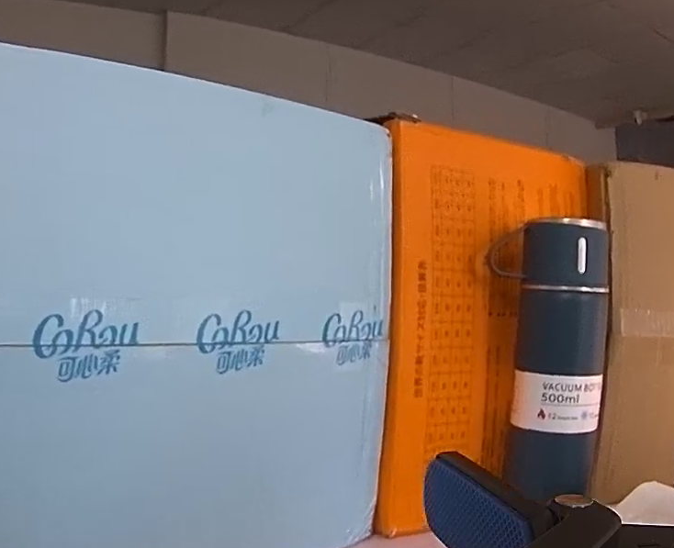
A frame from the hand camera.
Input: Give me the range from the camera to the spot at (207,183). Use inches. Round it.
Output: 14
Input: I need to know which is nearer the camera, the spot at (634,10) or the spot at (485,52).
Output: spot at (634,10)
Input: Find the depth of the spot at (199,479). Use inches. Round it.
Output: 13
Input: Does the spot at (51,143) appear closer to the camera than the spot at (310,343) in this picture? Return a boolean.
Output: True
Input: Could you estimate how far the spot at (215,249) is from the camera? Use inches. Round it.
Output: 14
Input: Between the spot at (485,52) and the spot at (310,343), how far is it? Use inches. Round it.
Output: 182
